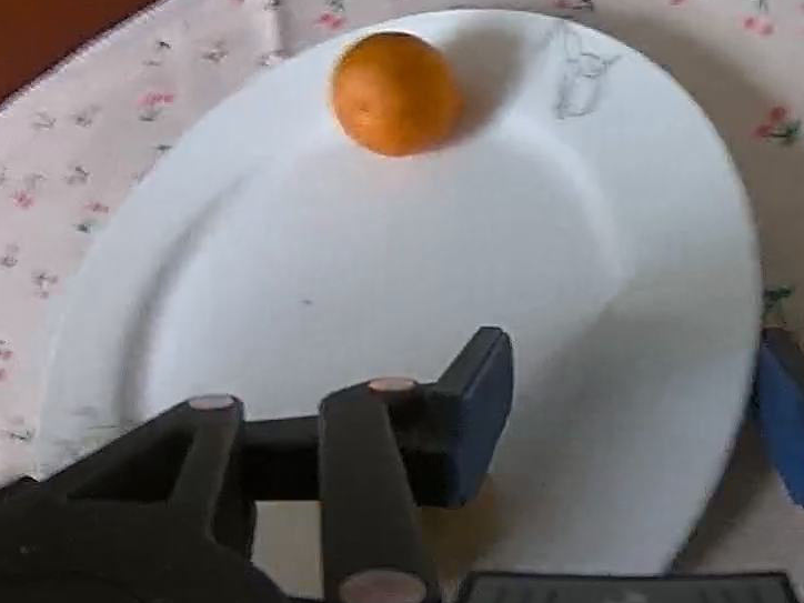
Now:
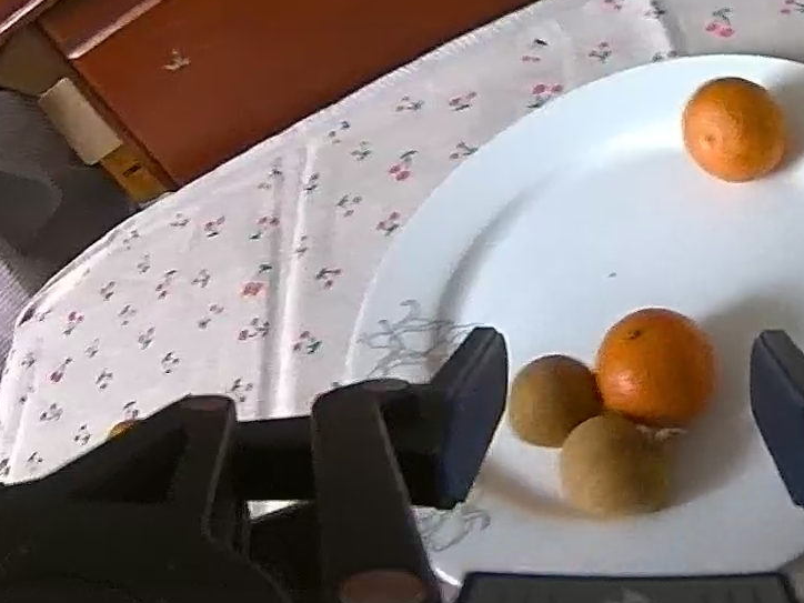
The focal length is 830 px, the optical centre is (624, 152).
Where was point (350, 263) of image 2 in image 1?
out of view
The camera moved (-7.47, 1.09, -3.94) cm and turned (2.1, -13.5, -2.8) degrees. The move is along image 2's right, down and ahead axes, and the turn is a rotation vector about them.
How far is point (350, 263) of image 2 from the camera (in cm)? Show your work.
Same point in image 1: out of view, so can't triangulate
Estimated depth ≈ 33.5 cm
